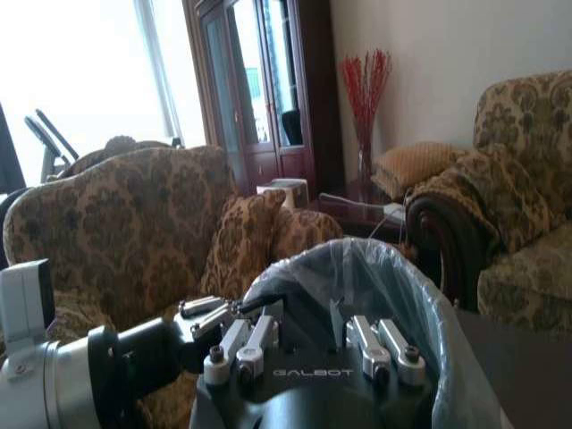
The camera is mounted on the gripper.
The spot at (172, 96) lies at roughly 3.36 m from the camera.
Weighing the spot at (451, 37) against the spot at (397, 54) for camera distance, the nearer is the spot at (451, 37).
Weighing the spot at (97, 293) against the spot at (519, 139) for camera distance, the nearer is the spot at (97, 293).
Of the two, the spot at (378, 213) and the spot at (508, 239), the farther is the spot at (378, 213).
The spot at (172, 96) and the spot at (508, 239) are 3.32 m apart.
The segment joining the spot at (519, 139) and the spot at (397, 54) has a length of 1.00 m.
